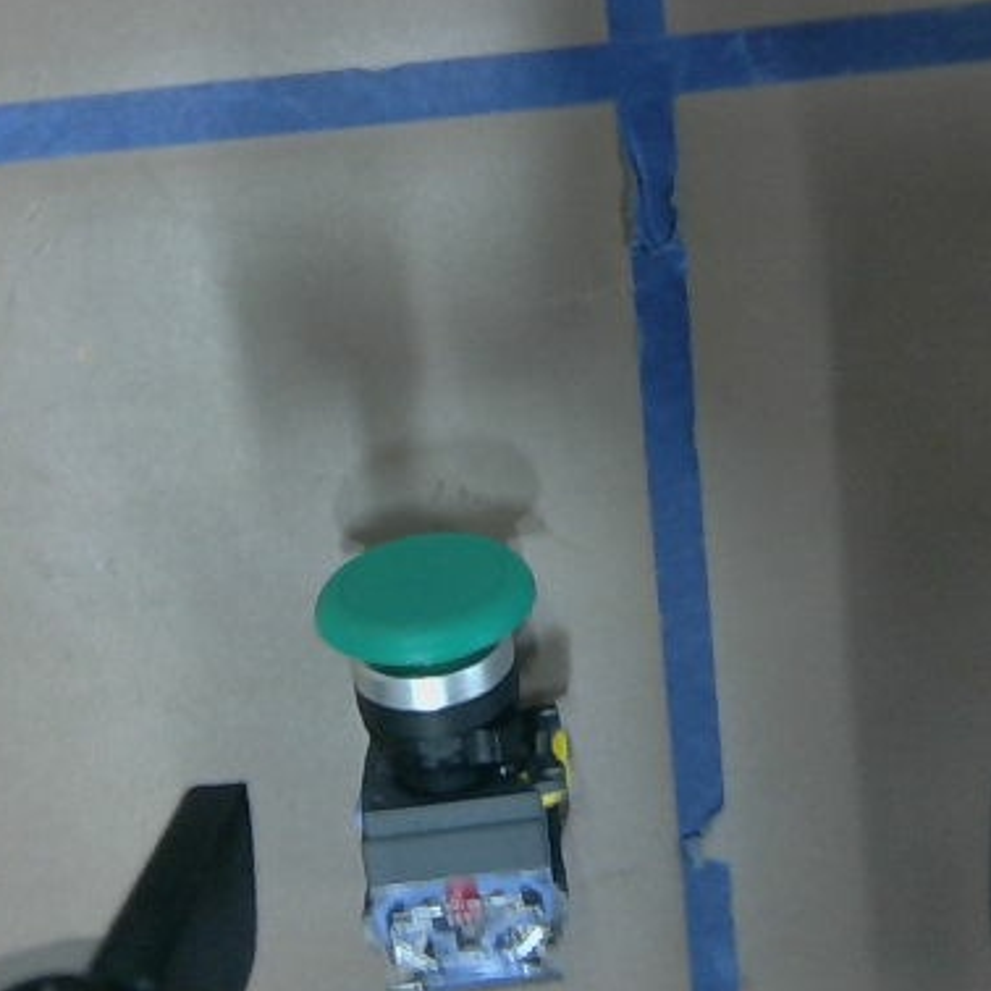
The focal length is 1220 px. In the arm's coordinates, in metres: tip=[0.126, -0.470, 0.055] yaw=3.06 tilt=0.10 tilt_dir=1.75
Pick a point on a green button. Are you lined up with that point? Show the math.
Green button: at (428, 614)
Spot straight below the gripper: (574, 586)
Gap right in the image ~ -0.027 m
Gap up in the image ~ 0.007 m, after correcting for the viewing angle (in raw pixels, the point is below the landing spot)
Image right, in the arm's axes = (cos(yaw), sin(yaw)) = (cos(3.06), sin(3.06)) = (-0.997, 0.082)
Image up, in the arm's axes = (-sin(yaw), cos(yaw)) = (-0.082, -0.997)
Move = gap right * image right + gap up * image up = -0.027 * (-0.997, 0.082) + 0.007 * (-0.082, -0.997) = (0.026, -0.009) m
Target = tip + move = (0.126, -0.470) + (0.026, -0.009) = (0.152, -0.479) m
Length of the move = sqrt(0.026**2 + (-0.009)**2) = 0.028 m
Lined up (within 0.02 m)? 0.028 >= 0.02, so no
